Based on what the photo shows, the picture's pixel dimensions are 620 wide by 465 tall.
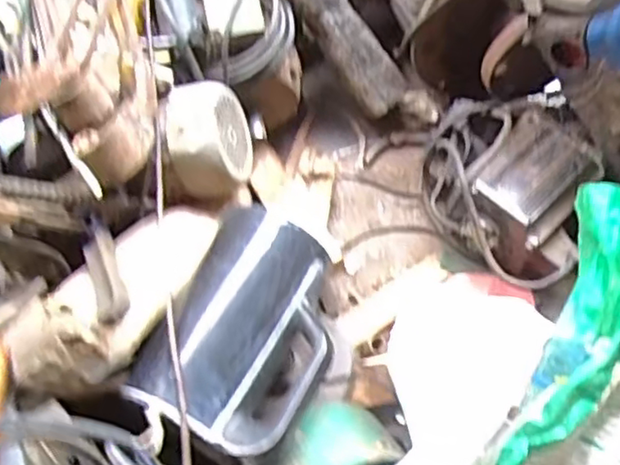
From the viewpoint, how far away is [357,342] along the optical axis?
809 millimetres

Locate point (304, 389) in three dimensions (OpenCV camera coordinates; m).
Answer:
(-0.006, 0.158, 0.647)

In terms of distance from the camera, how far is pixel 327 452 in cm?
63.4

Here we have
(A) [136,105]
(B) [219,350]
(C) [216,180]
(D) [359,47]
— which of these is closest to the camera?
(B) [219,350]

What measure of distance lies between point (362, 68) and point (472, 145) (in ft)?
0.644

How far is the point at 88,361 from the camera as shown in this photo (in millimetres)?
629

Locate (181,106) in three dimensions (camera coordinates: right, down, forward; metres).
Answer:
(-0.161, -0.157, 0.804)

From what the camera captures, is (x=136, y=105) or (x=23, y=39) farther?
(x=23, y=39)

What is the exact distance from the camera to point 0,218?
0.603 m

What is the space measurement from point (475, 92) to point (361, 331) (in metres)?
0.438

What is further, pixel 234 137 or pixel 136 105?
pixel 234 137

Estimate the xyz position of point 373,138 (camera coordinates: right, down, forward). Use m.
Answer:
(0.101, -0.149, 1.018)

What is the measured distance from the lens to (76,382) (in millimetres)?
628

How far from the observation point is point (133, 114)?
704 mm

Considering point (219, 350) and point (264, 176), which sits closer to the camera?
point (219, 350)

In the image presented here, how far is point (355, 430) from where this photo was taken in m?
0.678

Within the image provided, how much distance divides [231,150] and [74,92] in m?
0.196

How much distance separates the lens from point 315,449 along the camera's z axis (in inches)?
25.13

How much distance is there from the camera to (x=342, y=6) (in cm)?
91.3

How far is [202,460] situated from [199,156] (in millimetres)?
351

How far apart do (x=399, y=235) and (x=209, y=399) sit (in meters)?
0.420

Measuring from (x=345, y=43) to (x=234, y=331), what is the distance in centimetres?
48.7

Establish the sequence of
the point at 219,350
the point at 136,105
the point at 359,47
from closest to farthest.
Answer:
1. the point at 219,350
2. the point at 136,105
3. the point at 359,47
